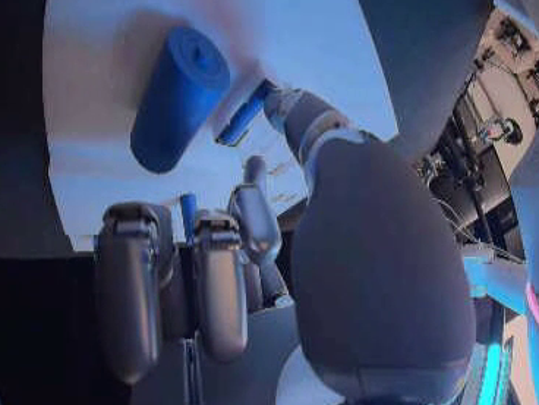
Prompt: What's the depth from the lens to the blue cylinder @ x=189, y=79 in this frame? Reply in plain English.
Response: The range from the camera to the blue cylinder @ x=189, y=79 is 67 mm.

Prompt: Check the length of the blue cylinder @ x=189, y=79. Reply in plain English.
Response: The actual length of the blue cylinder @ x=189, y=79 is close to 64 mm.

